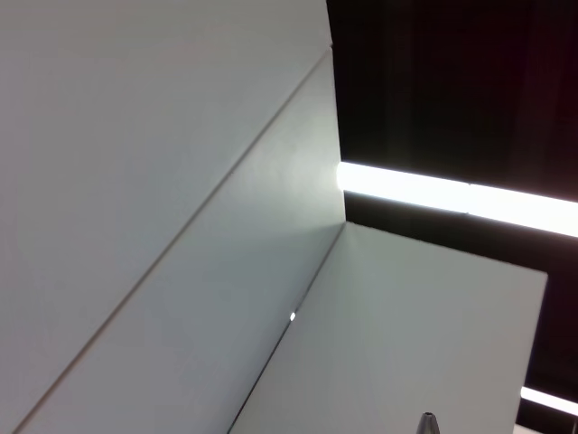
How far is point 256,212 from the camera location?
822mm

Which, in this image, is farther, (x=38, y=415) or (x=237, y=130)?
(x=237, y=130)

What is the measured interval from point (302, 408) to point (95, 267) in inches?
18.60

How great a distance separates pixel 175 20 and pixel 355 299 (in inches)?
23.92

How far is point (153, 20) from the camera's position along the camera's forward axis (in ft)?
1.79

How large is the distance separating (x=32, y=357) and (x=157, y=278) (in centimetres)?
16.9

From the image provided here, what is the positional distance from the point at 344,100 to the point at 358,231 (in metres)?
2.13

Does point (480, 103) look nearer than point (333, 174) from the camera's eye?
No

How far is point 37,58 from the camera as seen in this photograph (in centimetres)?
43.3

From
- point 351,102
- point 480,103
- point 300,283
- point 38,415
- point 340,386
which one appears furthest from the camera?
point 351,102

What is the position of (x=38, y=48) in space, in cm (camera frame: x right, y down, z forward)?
(-19.0, -13.3, 43.2)

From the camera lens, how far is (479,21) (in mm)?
2369

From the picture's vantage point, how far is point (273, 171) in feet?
2.79

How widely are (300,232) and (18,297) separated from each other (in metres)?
0.60

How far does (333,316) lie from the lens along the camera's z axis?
38.87 inches

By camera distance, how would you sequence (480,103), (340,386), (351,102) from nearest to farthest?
(340,386), (480,103), (351,102)

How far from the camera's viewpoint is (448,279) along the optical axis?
100.3 centimetres

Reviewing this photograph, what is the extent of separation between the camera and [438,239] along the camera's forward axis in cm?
343.4

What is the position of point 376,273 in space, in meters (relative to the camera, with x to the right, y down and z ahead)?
(0.178, 0.103, 1.048)

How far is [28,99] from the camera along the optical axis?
432 mm

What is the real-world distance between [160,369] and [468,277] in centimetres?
59.1

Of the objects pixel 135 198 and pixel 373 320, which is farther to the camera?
pixel 373 320

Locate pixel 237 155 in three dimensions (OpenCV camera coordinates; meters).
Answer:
(-0.060, -0.087, 0.740)
